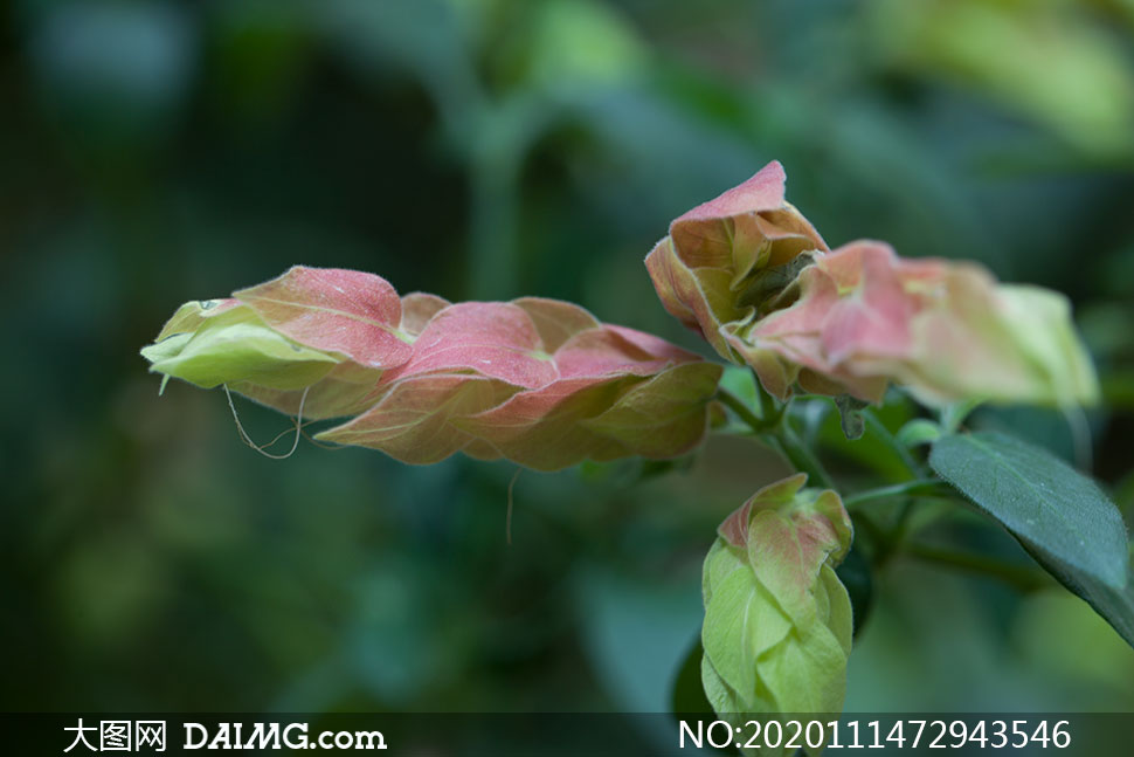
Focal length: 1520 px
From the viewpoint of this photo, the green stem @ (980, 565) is 23.0 cm away.
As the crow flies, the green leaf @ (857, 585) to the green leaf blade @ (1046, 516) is 3.4 cm.
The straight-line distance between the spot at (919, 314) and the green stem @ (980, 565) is 8.7 cm.
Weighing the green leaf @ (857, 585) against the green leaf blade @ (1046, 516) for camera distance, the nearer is the green leaf blade.
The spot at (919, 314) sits 15.5 cm from the camera.
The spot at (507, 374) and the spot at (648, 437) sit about 2.1 cm from each other.
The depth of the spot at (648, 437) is 19.1 cm.
